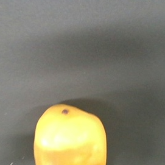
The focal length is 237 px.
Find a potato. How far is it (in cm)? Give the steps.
Position in the image: (69, 155)
Opposite edges: (33, 154), (106, 154)
Size in the image = 106 − 33 = 73 px
Actual size ≈ 6.1 cm
Distance = focal length × actual size / size in the image = 237 × 6.1 / 73 = 19.8 cm
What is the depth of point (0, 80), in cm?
19.5
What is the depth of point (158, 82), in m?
0.204
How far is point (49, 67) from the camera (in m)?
0.193
